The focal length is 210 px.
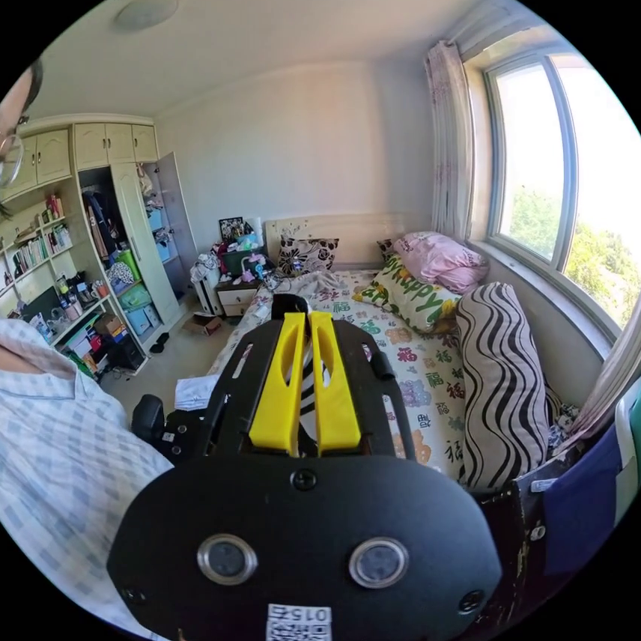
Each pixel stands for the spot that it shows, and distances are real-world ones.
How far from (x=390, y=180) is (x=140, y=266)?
9.969ft

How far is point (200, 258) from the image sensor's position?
2187 mm

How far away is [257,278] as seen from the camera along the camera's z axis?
228.7 centimetres

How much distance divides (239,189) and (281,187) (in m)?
0.528

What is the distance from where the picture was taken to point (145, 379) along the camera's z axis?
5.606 ft

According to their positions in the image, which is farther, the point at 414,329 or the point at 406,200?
the point at 406,200

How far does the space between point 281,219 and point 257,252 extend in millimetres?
497

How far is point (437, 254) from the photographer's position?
4.479 ft

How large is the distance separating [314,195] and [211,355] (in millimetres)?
2049

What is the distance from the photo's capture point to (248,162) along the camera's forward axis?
191.4 cm

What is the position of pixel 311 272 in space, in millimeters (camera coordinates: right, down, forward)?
(-97, -510, 2195)

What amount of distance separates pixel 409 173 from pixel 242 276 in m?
2.191

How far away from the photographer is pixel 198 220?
91.71 inches

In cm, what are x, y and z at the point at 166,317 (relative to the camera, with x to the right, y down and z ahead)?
(-208.6, -3.3, 240.6)

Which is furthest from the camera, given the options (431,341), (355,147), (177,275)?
(177,275)

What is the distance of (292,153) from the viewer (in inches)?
72.93

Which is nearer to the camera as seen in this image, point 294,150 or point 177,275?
point 294,150

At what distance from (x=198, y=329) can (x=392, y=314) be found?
216.1 cm

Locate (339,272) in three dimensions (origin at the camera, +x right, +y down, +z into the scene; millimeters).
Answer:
(217, -543, 2340)

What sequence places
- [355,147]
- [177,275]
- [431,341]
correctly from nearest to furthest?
[431,341]
[355,147]
[177,275]

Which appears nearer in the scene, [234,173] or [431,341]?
[431,341]

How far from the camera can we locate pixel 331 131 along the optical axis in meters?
1.681

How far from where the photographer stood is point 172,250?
2.572m
